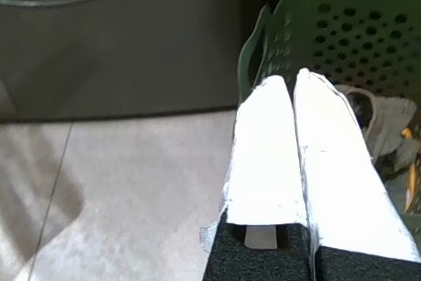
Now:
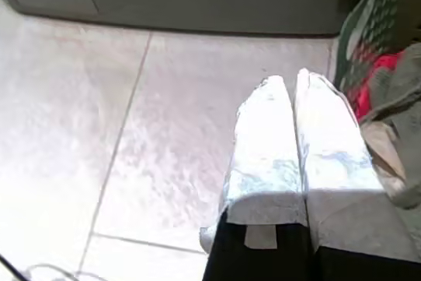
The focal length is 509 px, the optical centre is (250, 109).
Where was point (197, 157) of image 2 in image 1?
[126, 230]
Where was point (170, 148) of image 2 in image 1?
[97, 225]
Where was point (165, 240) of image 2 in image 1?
out of view
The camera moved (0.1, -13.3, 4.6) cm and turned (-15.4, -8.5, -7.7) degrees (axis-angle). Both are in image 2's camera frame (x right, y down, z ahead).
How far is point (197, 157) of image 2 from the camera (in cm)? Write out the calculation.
In image 1: (126, 230)
Lens distortion: small
Corrected for the turn = (126, 230) rotated by (15.4, 8.5, 7.7) degrees = (201, 78)
Disparity in y = 78 - 157 = -79 px
Pixels from centre = 78 - 109 = -31 px
Depth = (focal length * move down - pixels from centre * move ahead) / disparity = (509 * (-13.3) - (-31) * 4.6) / (-79) = (-6769.7 - (-142.6)) / (-79) = -6627.1 / (-79) = 83.9 cm
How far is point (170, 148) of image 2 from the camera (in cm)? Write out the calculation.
In image 1: (97, 225)
Lens distortion: small
Corrected for the turn = (97, 225) rotated by (15.4, 8.5, 7.7) degrees = (174, 70)
Disparity in y = 70 - 148 = -78 px
Pixels from centre = 70 - 109 = -39 px
Depth = (focal length * move down - pixels from centre * move ahead) / disparity = (509 * (-13.3) - (-39) * 4.6) / (-78) = (-6769.7 - (-179.4)) / (-78) = -6590.3 / (-78) = 84.5 cm
